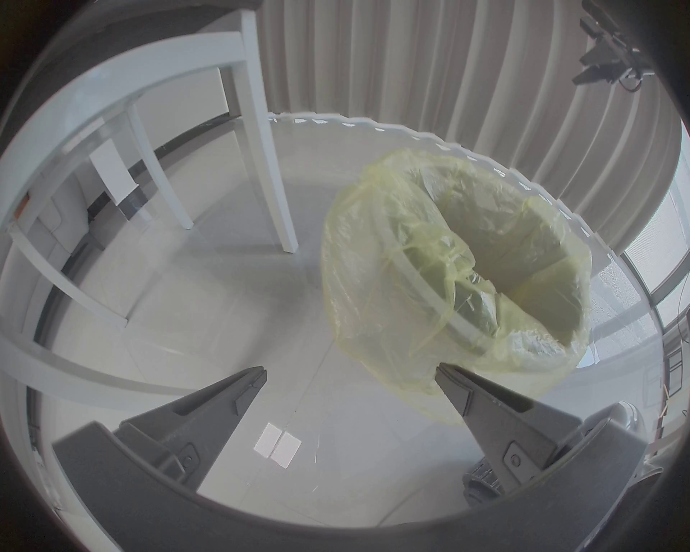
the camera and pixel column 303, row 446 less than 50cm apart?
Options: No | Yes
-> Yes
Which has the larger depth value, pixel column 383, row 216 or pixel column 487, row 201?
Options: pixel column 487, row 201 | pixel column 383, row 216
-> pixel column 487, row 201
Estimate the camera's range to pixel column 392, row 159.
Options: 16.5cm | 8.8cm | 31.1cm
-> 16.5cm
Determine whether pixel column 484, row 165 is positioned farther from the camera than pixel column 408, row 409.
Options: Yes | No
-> Yes
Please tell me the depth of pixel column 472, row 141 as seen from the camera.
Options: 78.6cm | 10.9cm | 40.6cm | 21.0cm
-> 78.6cm
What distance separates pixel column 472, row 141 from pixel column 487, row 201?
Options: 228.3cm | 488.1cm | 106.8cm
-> 106.8cm
